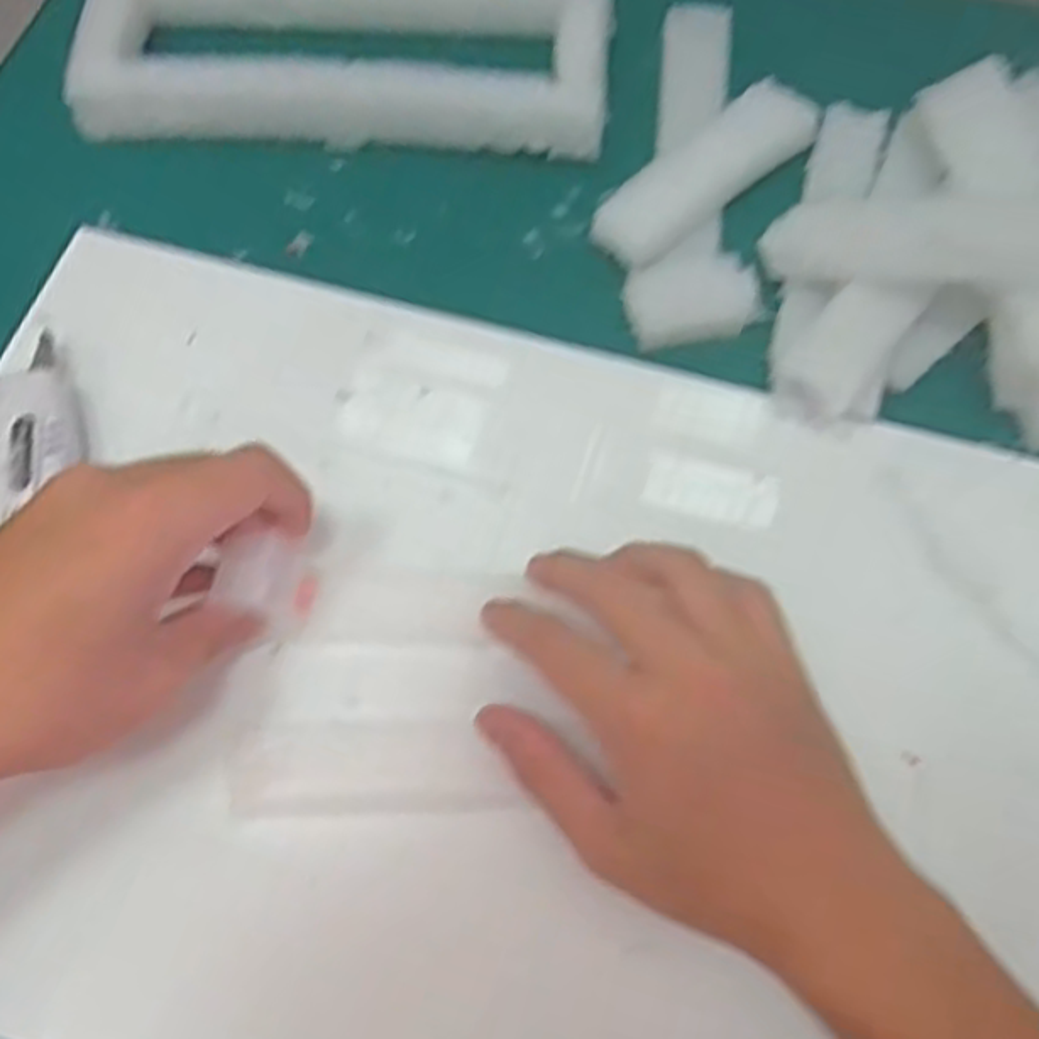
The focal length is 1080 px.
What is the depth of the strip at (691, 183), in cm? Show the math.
Endpoints: (603, 248), (805, 97)
True size: about 11.1 cm
Size in pixels = sqrt((805 - 603)^2 + (248 - 97)^2) = 252 px
Depth = focal length * true size / size in pixels = 1080 * 11.1 / 252 = 47.6 cm
